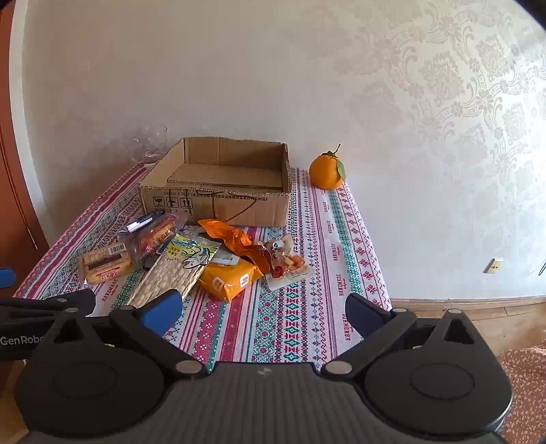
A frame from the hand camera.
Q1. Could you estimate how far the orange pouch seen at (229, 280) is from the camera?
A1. 0.296 metres

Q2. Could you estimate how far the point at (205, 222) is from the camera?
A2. 0.376 metres

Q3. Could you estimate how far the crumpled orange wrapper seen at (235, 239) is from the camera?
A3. 0.351 metres

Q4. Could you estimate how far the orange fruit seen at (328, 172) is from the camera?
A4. 0.546 metres

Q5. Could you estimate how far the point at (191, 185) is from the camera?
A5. 0.510 metres

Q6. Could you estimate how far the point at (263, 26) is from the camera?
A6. 0.438 metres

